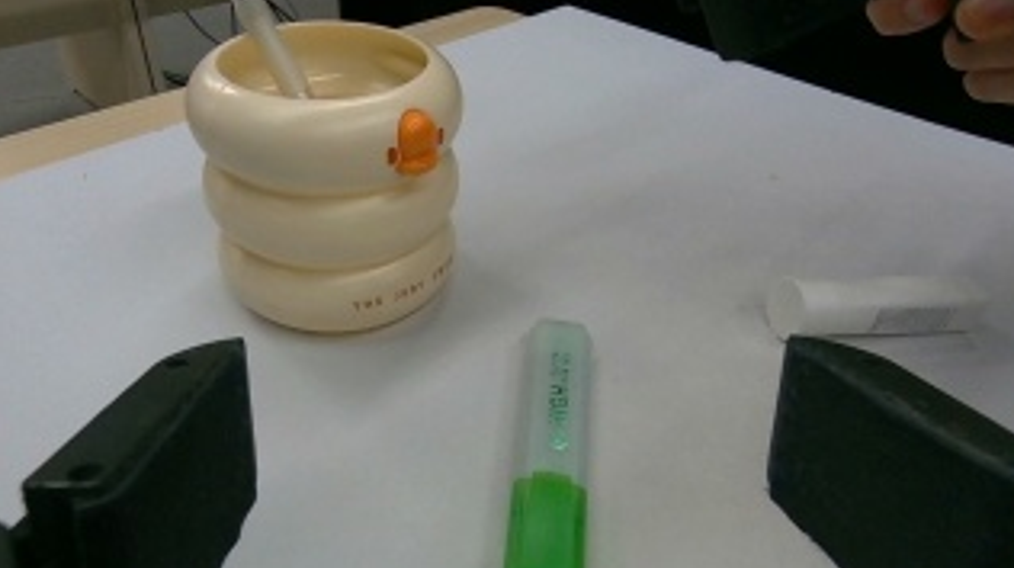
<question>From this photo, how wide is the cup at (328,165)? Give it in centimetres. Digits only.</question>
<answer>9.7</answer>
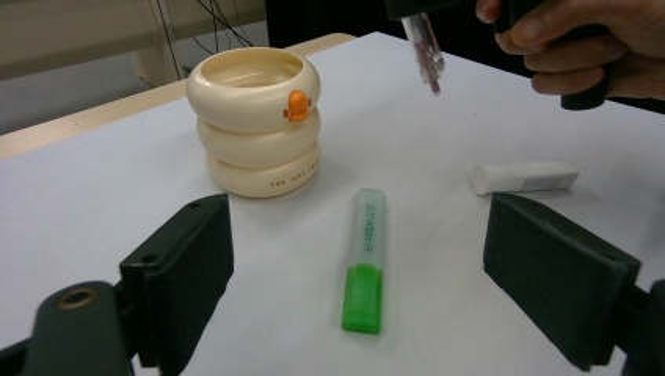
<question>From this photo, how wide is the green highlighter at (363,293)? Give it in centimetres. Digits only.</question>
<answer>2.1</answer>
